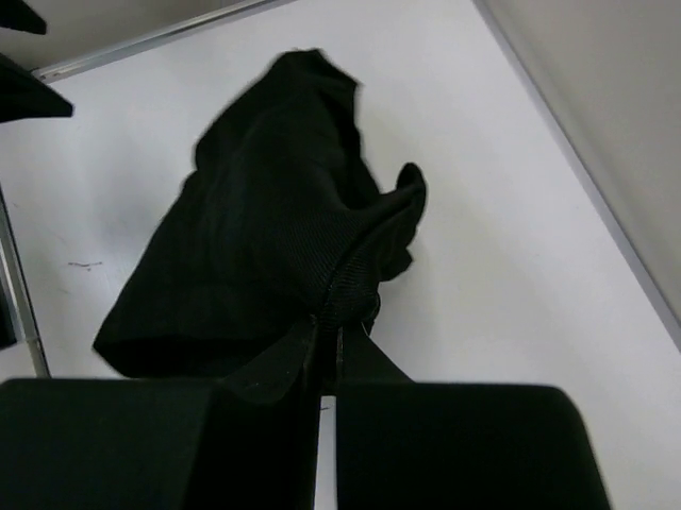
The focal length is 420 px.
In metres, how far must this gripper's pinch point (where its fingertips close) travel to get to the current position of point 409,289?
0.374

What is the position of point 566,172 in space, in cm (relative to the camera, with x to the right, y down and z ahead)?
(29.3, -10.8, 56.1)

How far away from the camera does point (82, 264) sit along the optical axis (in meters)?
0.507

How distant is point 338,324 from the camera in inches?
4.50

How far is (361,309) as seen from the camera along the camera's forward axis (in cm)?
12.4

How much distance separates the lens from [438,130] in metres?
0.569

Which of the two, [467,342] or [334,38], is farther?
[334,38]

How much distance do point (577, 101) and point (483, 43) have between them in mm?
167

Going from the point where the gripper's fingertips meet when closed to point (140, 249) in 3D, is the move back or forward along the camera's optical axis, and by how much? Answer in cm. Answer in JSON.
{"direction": "forward", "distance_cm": 36.5}

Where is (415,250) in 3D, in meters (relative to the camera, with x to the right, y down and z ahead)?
(0.082, -0.002, 0.527)

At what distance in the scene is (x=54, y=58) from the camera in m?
0.603

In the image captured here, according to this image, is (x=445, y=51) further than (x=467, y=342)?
Yes

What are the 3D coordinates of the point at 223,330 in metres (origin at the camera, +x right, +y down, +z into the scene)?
(-0.048, 0.030, 0.159)

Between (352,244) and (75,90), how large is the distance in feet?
2.015

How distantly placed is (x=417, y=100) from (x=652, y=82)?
0.269 metres

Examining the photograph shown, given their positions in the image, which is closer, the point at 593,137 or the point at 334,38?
the point at 593,137

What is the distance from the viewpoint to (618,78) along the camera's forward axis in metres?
0.458

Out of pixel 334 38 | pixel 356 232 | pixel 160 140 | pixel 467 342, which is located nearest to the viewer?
pixel 356 232

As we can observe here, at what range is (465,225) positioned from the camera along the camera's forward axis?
537 mm

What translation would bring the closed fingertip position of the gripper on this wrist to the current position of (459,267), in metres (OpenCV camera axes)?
(0.142, 0.000, 0.374)

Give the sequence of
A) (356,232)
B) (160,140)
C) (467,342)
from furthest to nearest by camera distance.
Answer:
1. (160,140)
2. (467,342)
3. (356,232)

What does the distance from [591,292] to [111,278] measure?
59.5 cm

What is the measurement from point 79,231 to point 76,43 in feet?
0.964

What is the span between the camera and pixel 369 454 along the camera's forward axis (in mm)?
30

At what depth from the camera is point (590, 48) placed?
0.477 meters

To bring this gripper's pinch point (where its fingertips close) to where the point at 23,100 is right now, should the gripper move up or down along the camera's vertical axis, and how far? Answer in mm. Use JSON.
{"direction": "up", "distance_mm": 125}

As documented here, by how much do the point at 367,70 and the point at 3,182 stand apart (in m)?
0.500
